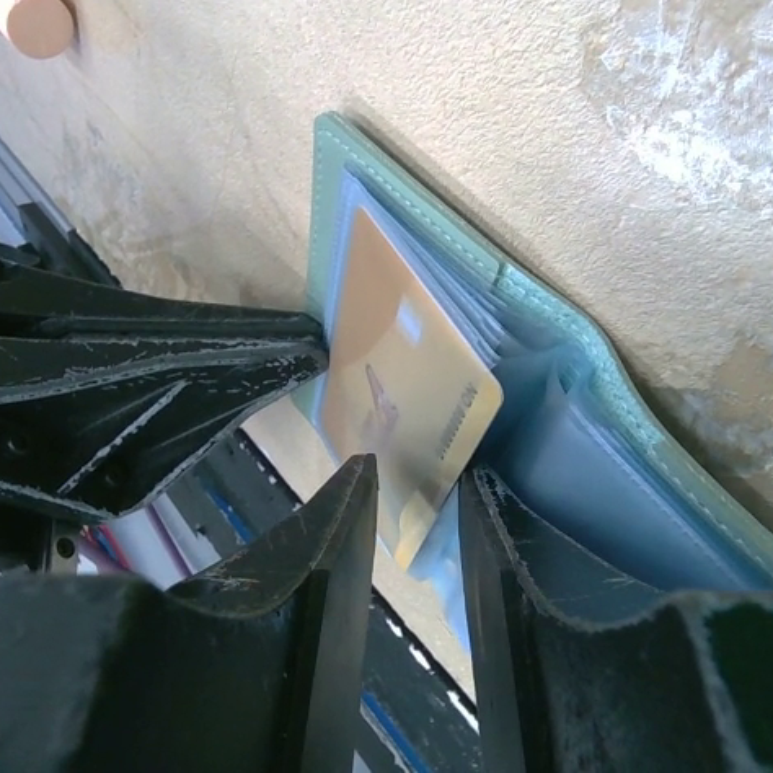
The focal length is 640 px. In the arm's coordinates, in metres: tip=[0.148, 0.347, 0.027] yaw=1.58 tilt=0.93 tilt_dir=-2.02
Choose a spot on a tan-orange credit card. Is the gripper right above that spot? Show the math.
Tan-orange credit card: at (411, 397)
Spot straight below the gripper: (413, 468)
Error right in the picture ≈ -0.001 m
Error up in the picture ≈ 0.018 m
Picture right, in the arm's axes = (cos(yaw), sin(yaw)) = (cos(1.58), sin(1.58)) = (-0.009, 1.000)
Picture up, in the arm's axes = (-sin(yaw), cos(yaw)) = (-1.000, -0.009)
Move = error right · picture right + error up · picture up = -0.001 · (-0.009, 1.000) + 0.018 · (-1.000, -0.009) = (-0.018, -0.001) m
New position = tip + move = (0.148, 0.347) + (-0.018, -0.001) = (0.130, 0.346) m
Distance to move = √((-0.018)² + (-0.001)²) = 0.018 m
Lined up (within 0.02 m)? 0.018 < 0.02, so yes
